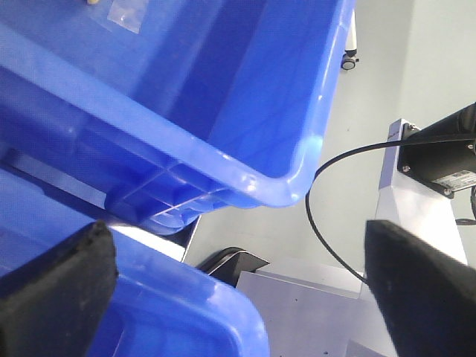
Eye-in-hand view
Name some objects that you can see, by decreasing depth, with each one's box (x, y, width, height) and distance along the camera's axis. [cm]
1. blue plastic bin: [0, 0, 354, 234]; 37.6 cm
2. blue plastic bin: [0, 168, 269, 189]; 17.1 cm

